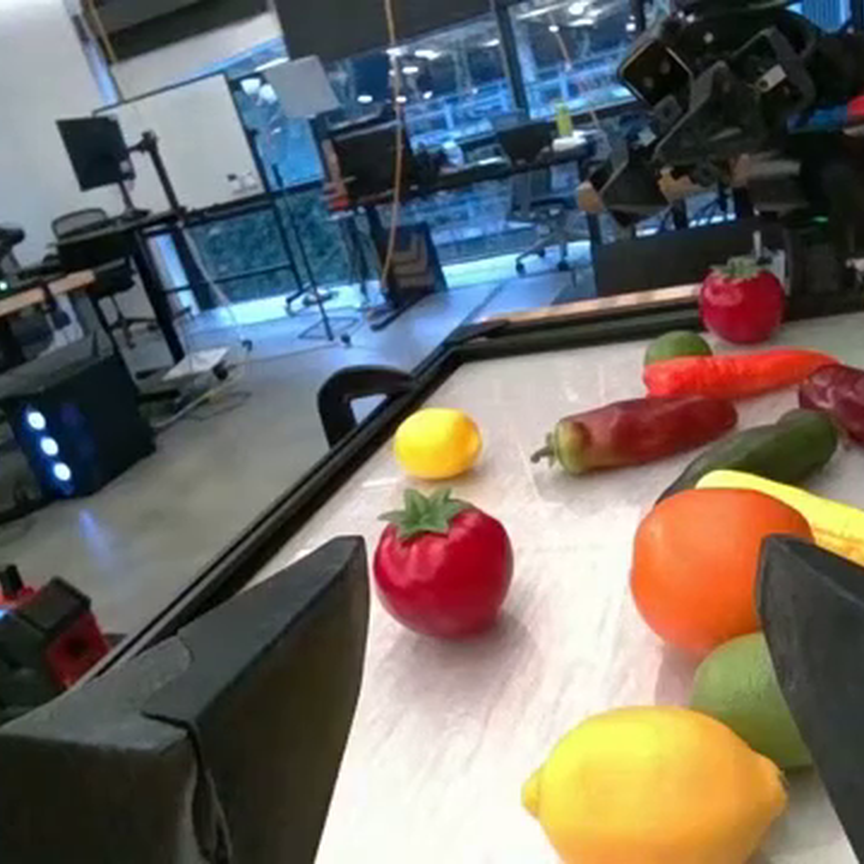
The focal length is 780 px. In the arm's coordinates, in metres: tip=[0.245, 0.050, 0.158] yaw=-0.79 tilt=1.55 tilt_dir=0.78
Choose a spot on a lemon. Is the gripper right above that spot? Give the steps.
Lemon: pixel (651, 793)
Going straight down, the gripper lands: below the image
Offset right in the image ≈ 0.010 m
Offset up in the image ≈ 0.076 m
Image right, in the arm's axes = (cos(yaw), sin(yaw)) = (cos(-0.79), sin(-0.79)) = (0.704, -0.710)
Image up, in the arm's axes = (-sin(yaw), cos(yaw)) = (0.710, 0.704)
Move = offset right * image right + offset up * image up = 0.010 * (0.704, -0.710) + 0.076 * (0.710, 0.704) = (0.061, 0.046) m
Target = tip + move = (0.245, 0.050) + (0.061, 0.046) = (0.306, 0.096) m
Length of the move = sqrt(0.061^2 + 0.046^2) = 0.076 m
Lined up (within 0.02 m)? 0.076 >= 0.02, so no
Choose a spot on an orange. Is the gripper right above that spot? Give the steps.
Orange: pixel (704, 531)
Going straight down, the gripper lands: below the image
Offset right in the image ≈ 0.052 m
Offset up in the image ≈ 0.171 m
Image right, in the arm's axes = (cos(yaw), sin(yaw)) = (cos(-0.79), sin(-0.79)) = (0.704, -0.710)
Image up, in the arm's axes = (-sin(yaw), cos(yaw)) = (0.710, 0.704)
Move = offset right * image right + offset up * image up = 0.052 * (0.704, -0.710) + 0.171 * (0.710, 0.704) = (0.158, 0.083) m
Target = tip + move = (0.245, 0.050) + (0.158, 0.083) = (0.403, 0.133) m
Length of the move = sqrt(0.158^2 + 0.083^2) = 0.178 m
Lined up (within 0.02 m)? 0.178 >= 0.02, so no
